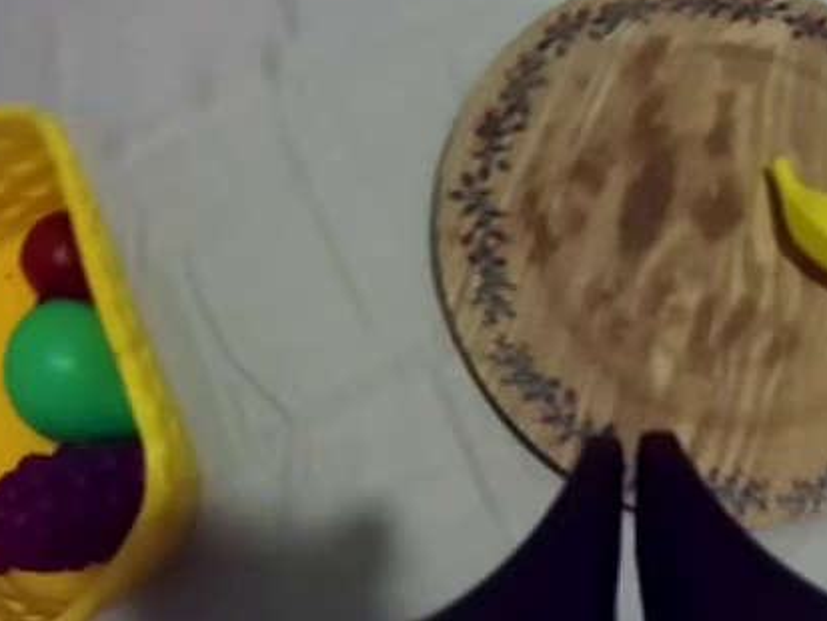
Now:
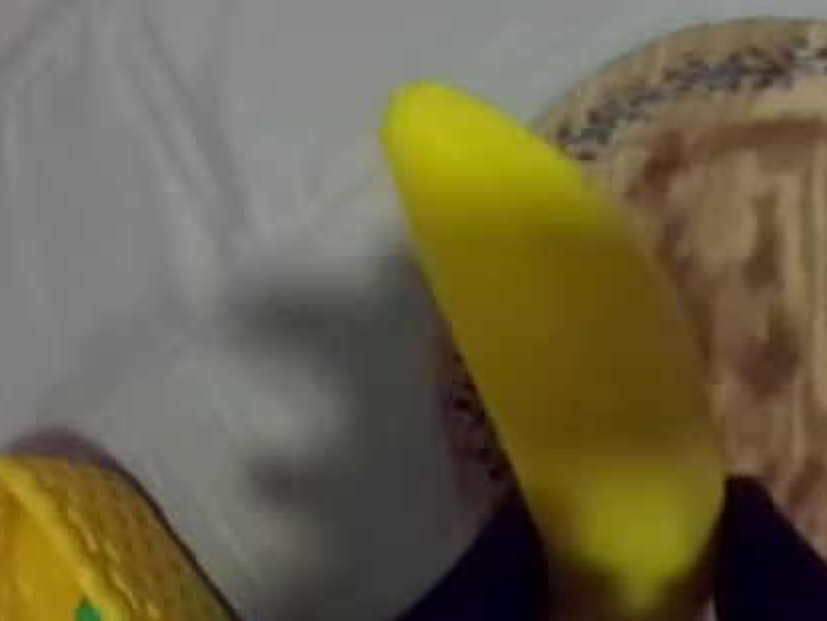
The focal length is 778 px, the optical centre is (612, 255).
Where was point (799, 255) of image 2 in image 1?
[748, 138]
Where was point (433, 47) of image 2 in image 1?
out of view
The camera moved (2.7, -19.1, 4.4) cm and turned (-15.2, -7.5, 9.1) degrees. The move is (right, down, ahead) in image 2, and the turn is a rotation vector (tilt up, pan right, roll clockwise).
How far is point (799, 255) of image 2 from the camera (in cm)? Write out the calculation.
Match in image 1: (748, 138)
Lens distortion: small
Without the rotation = (748, 138) rotated by (15.2, 7.5, -9.1) degrees = (832, -127)
Shift in y = -127 - 255 = -382 px
Pixels from centre = -127 - 255 = -382 px
Depth = (focal length * move down - pixels from centre * move ahead) / shift = (778 * (-19.1) - (-382) * 4.4) / (-382) = (-14859.8 - (-1680.8)) / (-382) = -13179 / (-382) = 34.5 cm
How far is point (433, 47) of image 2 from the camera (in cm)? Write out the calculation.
Match in image 1: out of view, so can't triangulate
Depth by eye ≈ 36.5 cm
